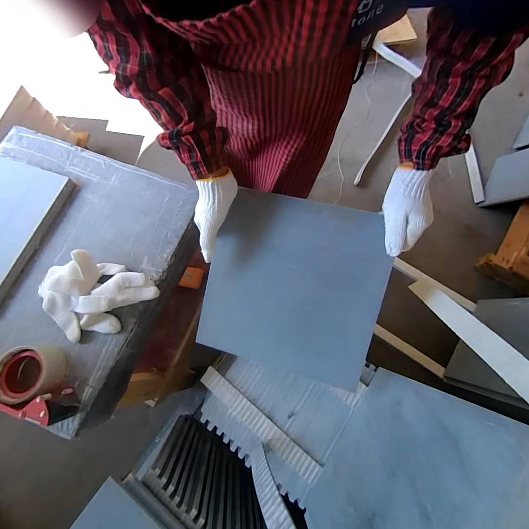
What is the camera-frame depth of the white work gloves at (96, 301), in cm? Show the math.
Edges: (68, 339), (144, 273)
Physical size across the view ≈ 18.2 cm
Size in the image = √((144 - 68)² + (339 - 273)²) = 101 px
Focal length ≈ 250 px
Depth = focal length × physical size / size in the image = 250 × 18.2 / 101 = 45.0 cm
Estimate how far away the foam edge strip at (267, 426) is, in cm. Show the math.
Edges: (204, 374), (316, 477)
Physical size across the view ≈ 32.1 cm
Size in the image = √((316 - 204)² + (477 - 374)²) = 152 px
Depth = focal length × physical size / size in the image = 250 × 32.1 / 152 = 52.8 cm
